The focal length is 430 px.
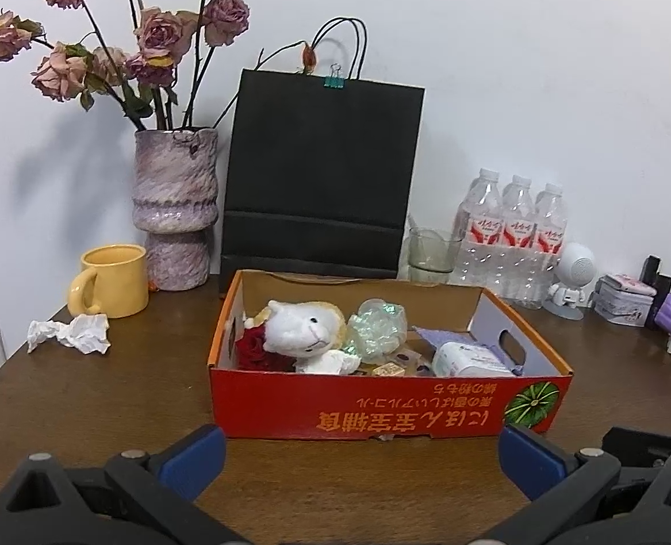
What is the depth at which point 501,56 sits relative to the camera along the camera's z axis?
619 millimetres

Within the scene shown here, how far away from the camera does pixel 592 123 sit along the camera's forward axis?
0.653m

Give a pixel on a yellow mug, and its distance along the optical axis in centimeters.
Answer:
[112,281], 50.1 centimeters

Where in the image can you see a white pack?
[471,359]

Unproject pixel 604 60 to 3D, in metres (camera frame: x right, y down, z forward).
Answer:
(0.481, -0.412, 0.609)

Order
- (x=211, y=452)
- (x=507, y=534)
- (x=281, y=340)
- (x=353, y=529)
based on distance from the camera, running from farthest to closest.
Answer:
(x=281, y=340) → (x=353, y=529) → (x=211, y=452) → (x=507, y=534)

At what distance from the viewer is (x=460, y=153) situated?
0.678 meters

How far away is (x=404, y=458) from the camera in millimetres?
334

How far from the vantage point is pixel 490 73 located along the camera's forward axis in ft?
2.066

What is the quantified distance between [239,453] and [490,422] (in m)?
0.226

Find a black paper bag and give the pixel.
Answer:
(319, 172)

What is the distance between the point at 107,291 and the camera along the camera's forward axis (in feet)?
1.649

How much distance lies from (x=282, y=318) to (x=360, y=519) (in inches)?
7.30

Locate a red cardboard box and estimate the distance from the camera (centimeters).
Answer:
(388,405), 33.7 centimeters

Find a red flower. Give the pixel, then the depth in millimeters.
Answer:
[256, 350], 410 millimeters

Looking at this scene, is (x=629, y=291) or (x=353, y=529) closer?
(x=353, y=529)

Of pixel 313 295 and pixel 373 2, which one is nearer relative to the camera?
pixel 313 295

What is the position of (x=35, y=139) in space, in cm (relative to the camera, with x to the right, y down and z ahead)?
(-56.1, -26.5, 63.5)

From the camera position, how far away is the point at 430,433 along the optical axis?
0.355 metres

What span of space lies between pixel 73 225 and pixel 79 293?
31.2cm

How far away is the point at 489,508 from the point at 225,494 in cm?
20.5

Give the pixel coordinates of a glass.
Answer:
(428,253)

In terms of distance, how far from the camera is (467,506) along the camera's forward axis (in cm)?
28.5
